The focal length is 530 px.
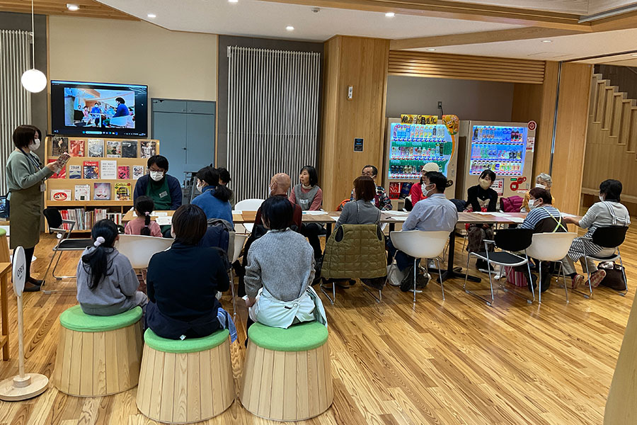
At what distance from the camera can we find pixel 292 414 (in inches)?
117

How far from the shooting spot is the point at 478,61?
8383mm

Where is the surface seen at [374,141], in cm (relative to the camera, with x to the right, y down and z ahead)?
(85, -107, 803)

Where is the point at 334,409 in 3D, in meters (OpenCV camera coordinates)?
(0.09, 1.16, 3.16)

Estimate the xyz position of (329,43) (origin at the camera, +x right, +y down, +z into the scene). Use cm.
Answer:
(17, -254, 804)

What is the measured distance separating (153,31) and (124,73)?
727mm

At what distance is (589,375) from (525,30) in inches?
178

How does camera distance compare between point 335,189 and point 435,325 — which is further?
point 335,189

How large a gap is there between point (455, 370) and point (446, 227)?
186cm

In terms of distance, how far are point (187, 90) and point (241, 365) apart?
5.26m

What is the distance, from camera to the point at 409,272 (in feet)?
18.5

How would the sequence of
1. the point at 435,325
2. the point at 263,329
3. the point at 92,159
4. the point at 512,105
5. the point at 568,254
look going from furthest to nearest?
the point at 512,105, the point at 92,159, the point at 568,254, the point at 435,325, the point at 263,329

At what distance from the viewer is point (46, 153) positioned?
7.23 m

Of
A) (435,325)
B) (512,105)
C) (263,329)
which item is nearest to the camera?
(263,329)

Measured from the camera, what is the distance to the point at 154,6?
6.14 meters

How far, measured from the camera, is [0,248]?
4.73 m

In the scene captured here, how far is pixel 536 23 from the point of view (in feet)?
19.1

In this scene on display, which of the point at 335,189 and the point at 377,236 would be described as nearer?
the point at 377,236

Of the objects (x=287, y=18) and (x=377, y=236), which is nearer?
(x=377, y=236)

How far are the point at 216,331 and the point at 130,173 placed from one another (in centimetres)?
513

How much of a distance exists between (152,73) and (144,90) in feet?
1.03

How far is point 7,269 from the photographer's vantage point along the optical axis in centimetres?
343

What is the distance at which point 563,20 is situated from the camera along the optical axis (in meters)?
5.85
